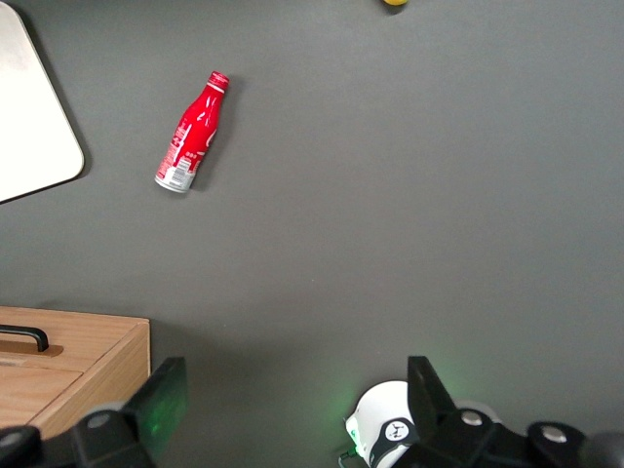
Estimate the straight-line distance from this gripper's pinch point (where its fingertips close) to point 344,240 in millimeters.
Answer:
495

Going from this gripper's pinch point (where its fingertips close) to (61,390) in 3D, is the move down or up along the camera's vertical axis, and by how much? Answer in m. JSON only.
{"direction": "down", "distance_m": 0.144}

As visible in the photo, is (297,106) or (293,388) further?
(293,388)

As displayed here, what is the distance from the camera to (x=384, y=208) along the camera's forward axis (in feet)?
2.075

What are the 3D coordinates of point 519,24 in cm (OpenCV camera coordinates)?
(31.1, -32.2, 57.1)

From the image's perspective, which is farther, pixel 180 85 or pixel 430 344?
pixel 430 344

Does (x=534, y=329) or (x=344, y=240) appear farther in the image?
(x=534, y=329)

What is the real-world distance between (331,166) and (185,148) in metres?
0.229

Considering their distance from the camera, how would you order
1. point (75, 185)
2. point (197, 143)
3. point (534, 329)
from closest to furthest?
1. point (197, 143)
2. point (75, 185)
3. point (534, 329)

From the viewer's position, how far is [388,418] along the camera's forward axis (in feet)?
2.113

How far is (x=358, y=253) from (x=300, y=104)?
26.2 centimetres

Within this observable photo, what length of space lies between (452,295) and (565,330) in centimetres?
23.0

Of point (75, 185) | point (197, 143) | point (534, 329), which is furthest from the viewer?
point (534, 329)

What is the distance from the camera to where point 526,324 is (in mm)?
686

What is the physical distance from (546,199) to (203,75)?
0.600 m

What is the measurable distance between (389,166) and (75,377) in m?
0.549

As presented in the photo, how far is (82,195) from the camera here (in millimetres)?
619

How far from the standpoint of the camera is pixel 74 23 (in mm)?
560

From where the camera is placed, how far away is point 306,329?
680 mm

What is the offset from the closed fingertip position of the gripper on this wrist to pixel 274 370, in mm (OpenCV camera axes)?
(-68, 199, 544)

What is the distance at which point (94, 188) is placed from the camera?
61.7 centimetres

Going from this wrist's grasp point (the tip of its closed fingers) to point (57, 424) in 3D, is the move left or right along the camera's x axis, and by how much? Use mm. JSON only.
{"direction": "left", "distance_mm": 297}

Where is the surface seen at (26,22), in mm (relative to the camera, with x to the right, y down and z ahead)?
(-433, -317, 559)

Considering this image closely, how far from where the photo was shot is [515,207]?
2.086ft

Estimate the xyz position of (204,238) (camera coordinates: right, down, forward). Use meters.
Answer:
(-0.191, 0.007, 0.640)

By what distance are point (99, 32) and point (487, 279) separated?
2.449ft

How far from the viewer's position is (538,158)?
0.618 meters
